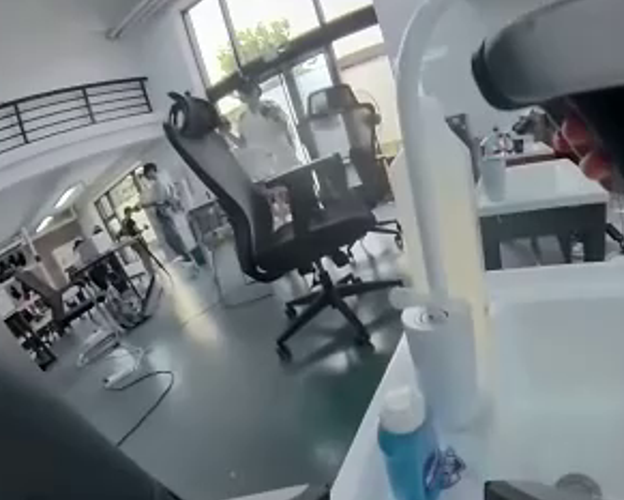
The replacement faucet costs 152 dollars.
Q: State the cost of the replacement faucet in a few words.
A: 152 dollars
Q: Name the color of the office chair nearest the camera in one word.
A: Black
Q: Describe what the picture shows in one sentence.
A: A tilted view of a bright, high-ceilinged workspace shows a white sink with a bottle of blue liquid beside it, a black office chair on a grey floor, and people and desks in the background.
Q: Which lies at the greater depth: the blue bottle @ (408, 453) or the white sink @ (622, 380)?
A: The white sink is farther.
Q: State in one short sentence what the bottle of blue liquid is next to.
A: The bottle of blue liquid is next to the white sink.
